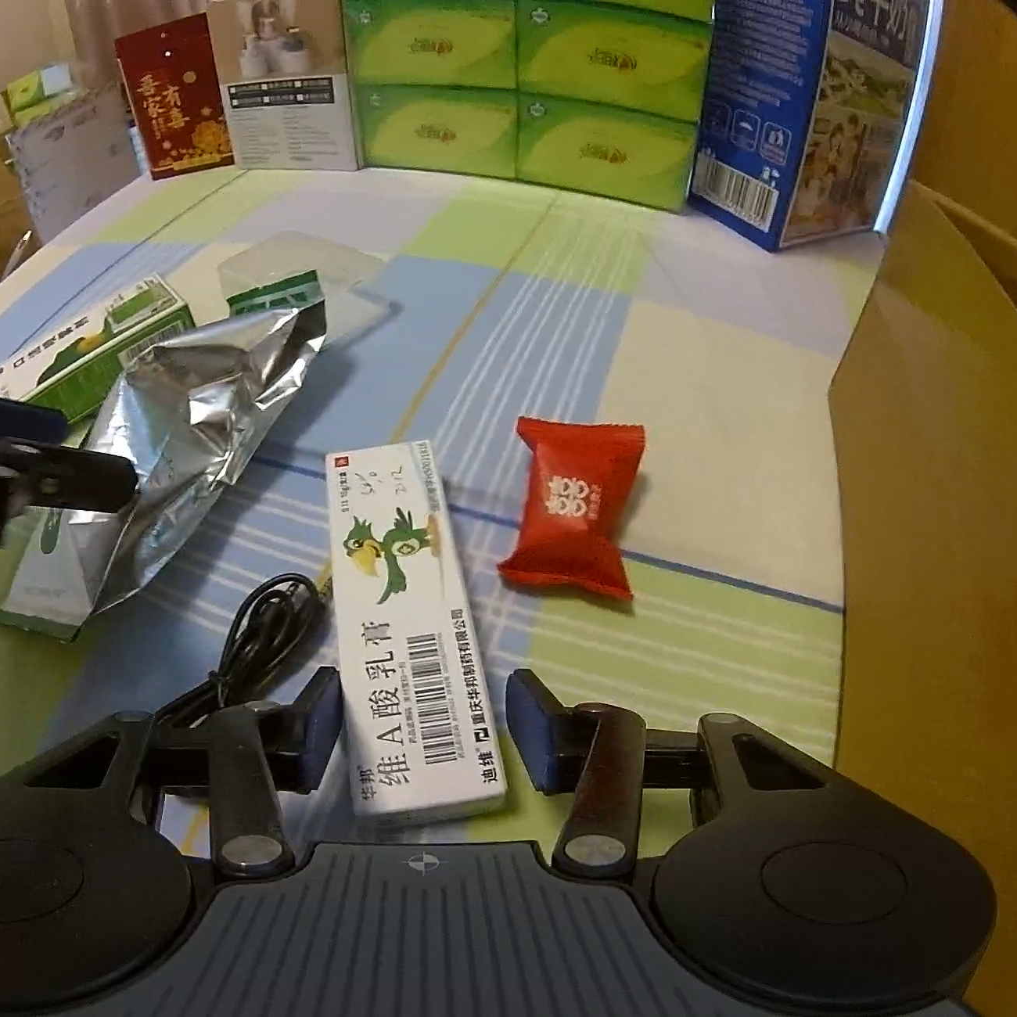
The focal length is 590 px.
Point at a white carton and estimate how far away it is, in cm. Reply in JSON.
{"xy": [422, 739], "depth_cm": 14.5}
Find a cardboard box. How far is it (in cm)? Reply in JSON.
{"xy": [778, 139], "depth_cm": 27.0}
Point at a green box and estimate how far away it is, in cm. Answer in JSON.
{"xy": [408, 125], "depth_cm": 37.9}
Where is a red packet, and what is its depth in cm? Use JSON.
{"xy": [582, 475], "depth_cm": 19.5}
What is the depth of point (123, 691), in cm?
18.2
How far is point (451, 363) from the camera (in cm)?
26.7
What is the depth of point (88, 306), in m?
0.333
